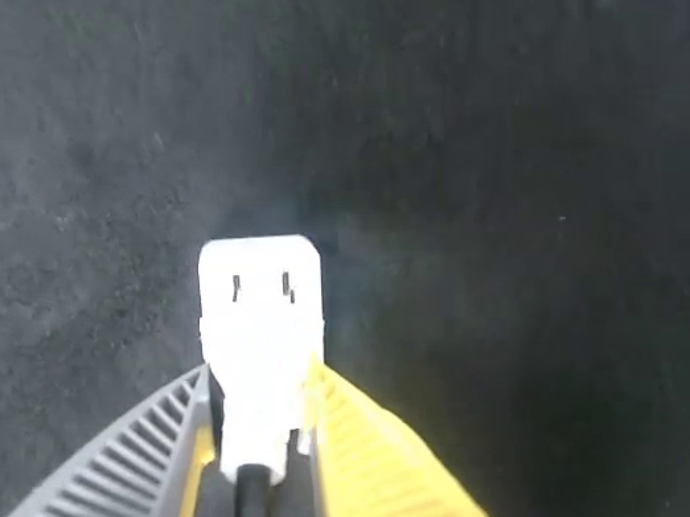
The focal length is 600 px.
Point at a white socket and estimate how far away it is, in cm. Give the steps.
Location: (261, 296)
Opposite edges: (259, 237), (265, 466)
Size in pixels = √((265 - 259)² + (466 - 237)²) = 229 px
Actual size ≈ 5.1 cm
Depth = focal length × actual size / size in pixels = 600 × 5.1 / 229 = 13.4 cm
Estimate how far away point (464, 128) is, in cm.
15.0
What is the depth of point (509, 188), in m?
0.154
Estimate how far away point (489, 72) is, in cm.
14.6
